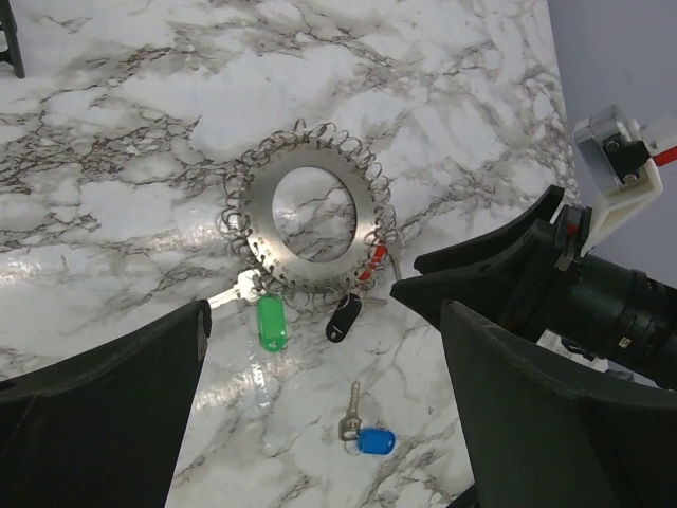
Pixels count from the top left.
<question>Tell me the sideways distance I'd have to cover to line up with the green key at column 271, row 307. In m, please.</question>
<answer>About 0.050 m left, I think.</answer>
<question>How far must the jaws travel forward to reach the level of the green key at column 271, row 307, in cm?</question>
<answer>That'd be 10.4 cm.</answer>
